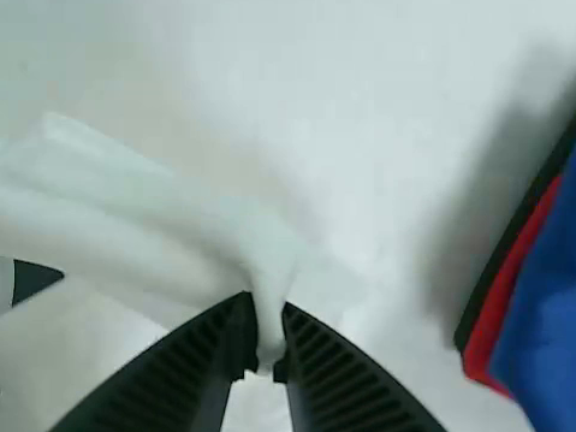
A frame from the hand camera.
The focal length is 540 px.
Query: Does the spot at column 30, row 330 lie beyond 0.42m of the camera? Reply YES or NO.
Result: NO
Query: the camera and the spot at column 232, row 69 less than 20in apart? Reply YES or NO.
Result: YES
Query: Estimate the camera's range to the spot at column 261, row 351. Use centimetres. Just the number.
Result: 13
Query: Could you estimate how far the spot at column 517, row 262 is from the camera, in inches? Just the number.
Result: 8
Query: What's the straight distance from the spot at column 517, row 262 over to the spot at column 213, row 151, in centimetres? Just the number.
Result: 13
